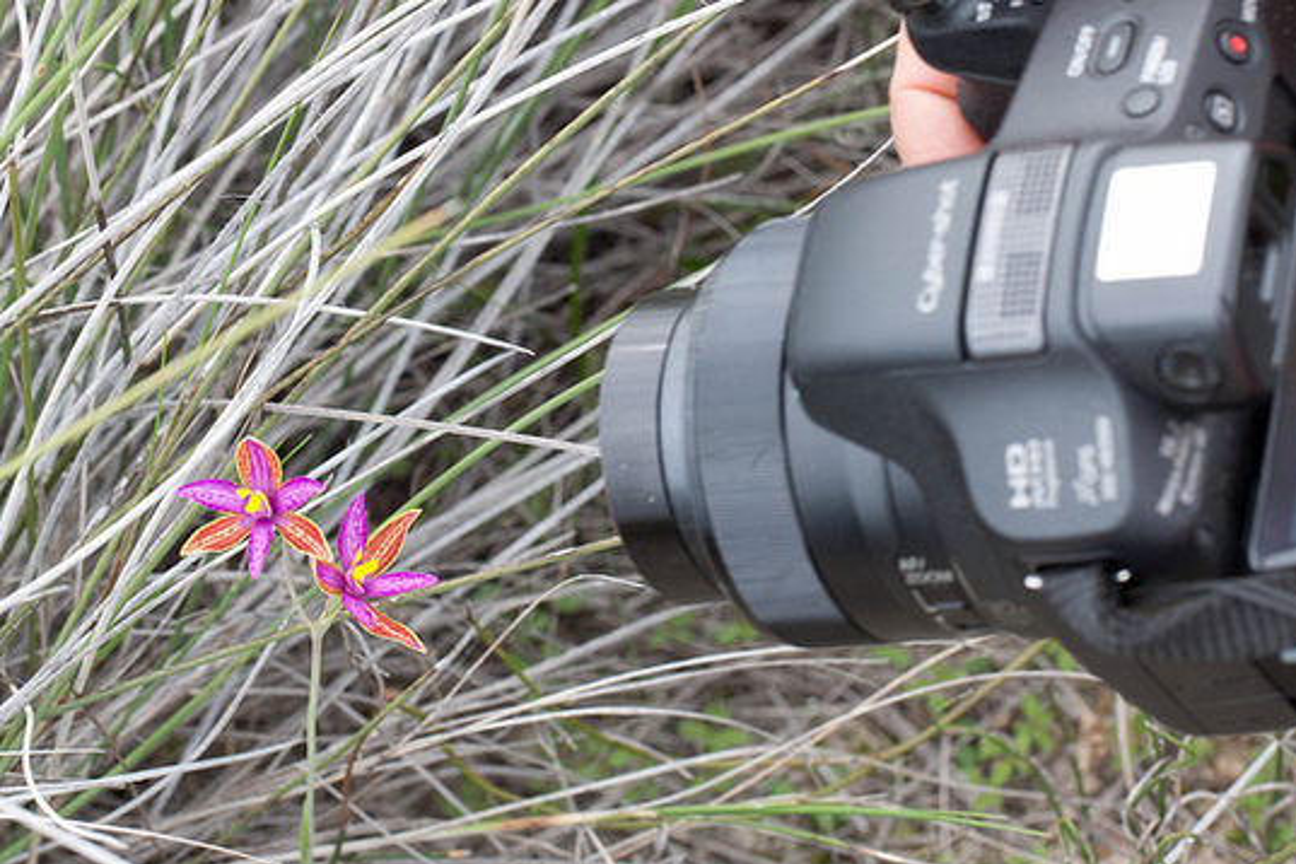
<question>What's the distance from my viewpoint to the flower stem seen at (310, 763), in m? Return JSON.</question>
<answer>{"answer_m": 0.505}</answer>
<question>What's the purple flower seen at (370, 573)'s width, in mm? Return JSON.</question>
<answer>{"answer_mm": 34}</answer>
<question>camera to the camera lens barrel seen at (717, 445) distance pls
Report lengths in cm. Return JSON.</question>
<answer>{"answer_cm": 48.9}</answer>
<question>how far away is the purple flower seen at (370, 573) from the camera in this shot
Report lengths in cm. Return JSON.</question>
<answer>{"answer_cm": 52.9}</answer>
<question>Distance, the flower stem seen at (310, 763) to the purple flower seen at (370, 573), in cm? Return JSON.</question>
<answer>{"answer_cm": 4.9}</answer>
